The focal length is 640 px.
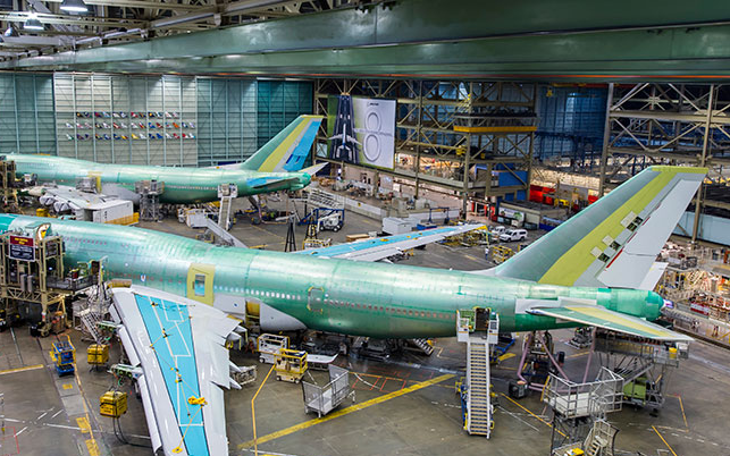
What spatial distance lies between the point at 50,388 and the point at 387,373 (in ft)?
49.8

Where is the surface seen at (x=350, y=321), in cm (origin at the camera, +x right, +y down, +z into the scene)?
(-71, 437, 2974)

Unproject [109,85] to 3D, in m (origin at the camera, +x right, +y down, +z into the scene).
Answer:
(-31.36, -17.44, 77.77)

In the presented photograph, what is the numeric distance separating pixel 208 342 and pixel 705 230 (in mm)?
36312

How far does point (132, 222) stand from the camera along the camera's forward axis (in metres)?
54.1

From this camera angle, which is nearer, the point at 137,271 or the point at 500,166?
the point at 137,271

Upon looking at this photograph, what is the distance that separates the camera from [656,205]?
2647 centimetres

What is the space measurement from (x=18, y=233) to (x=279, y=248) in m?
22.0

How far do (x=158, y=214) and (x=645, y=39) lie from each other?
55729 millimetres

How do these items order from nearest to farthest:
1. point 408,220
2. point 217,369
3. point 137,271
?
point 217,369 → point 137,271 → point 408,220

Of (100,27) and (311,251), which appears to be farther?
(311,251)

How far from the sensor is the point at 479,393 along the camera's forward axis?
26259 millimetres

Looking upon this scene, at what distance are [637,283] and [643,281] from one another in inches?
9.1

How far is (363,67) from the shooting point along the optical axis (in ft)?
69.2

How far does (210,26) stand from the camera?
81.3 ft

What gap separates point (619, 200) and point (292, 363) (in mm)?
15973

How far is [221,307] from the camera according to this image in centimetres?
3127

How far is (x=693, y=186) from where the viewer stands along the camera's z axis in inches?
1017

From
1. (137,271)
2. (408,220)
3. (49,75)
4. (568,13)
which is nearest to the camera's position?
(568,13)

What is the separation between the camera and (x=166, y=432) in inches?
710

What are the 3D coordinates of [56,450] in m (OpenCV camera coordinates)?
(-11.15, 8.06, 22.55)

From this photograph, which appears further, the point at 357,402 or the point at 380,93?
the point at 380,93

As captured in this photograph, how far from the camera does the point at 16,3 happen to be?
22558mm
